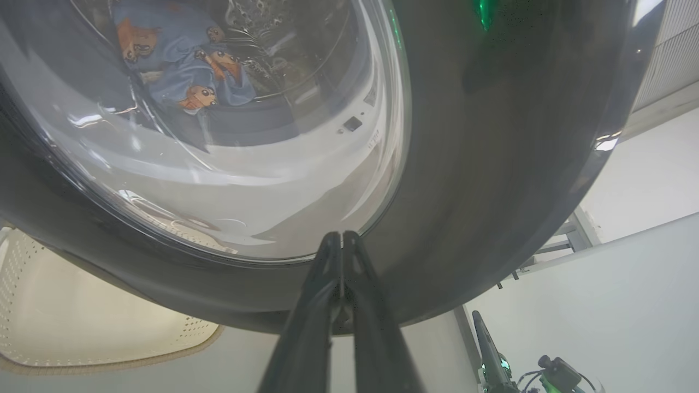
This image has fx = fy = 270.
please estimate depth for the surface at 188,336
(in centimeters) 46.6 centimeters
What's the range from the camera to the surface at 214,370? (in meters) 0.476 meters
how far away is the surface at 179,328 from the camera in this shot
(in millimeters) 475 millimeters
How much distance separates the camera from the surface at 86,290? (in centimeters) 41.0 centimeters
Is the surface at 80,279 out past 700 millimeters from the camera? No
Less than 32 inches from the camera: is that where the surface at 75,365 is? Yes
